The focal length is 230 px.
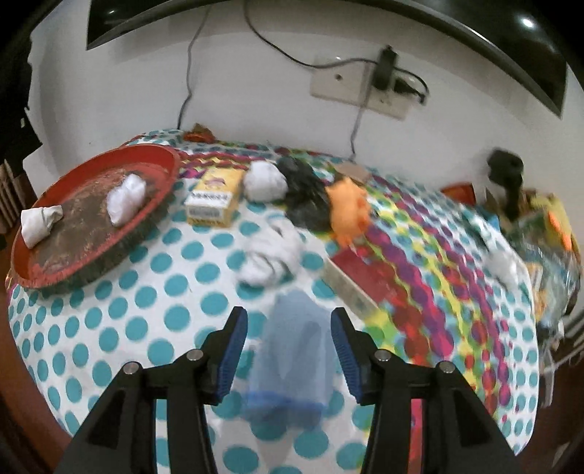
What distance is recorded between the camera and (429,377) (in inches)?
2.47

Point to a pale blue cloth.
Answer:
(292,349)

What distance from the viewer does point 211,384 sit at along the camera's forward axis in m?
0.064

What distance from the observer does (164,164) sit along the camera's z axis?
12.65 inches

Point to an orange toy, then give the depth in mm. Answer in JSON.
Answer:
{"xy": [349, 210], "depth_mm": 216}

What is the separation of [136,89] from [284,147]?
41.6cm

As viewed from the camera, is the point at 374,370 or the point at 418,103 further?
the point at 418,103

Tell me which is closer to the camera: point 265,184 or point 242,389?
point 242,389

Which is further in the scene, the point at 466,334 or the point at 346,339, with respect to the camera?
the point at 466,334

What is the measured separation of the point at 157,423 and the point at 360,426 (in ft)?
0.493

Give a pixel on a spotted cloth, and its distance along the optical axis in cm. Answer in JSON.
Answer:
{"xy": [175, 320], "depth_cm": 16.7}

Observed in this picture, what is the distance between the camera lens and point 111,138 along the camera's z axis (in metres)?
0.455

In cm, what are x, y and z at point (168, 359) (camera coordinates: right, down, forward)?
(-9.4, 8.4, 14.4)

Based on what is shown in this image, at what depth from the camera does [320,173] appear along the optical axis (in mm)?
352

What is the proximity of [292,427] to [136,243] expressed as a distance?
0.233 meters

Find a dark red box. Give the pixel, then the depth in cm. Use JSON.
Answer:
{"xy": [359, 283], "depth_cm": 17.6}

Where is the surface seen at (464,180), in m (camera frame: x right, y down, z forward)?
(0.370, -0.149, 0.342)

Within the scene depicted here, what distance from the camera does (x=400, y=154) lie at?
358mm

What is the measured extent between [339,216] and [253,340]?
0.145 metres

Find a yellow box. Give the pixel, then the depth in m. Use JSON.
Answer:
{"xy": [213, 200], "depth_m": 0.230}

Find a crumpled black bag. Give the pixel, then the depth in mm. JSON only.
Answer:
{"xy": [304, 197], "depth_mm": 261}

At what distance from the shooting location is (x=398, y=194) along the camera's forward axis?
339 mm

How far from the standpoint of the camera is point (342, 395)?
0.140 metres
